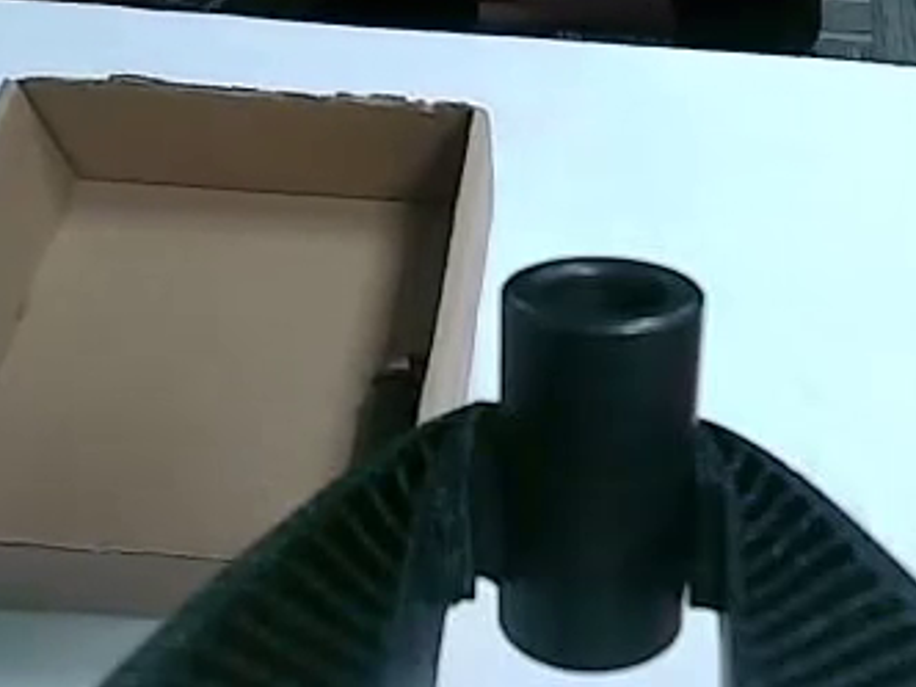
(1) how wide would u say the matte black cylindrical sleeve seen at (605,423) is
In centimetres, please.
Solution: around 2.1 cm
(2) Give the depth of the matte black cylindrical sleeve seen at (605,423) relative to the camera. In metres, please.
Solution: around 0.133 m
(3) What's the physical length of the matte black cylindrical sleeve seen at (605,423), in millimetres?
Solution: around 47 mm
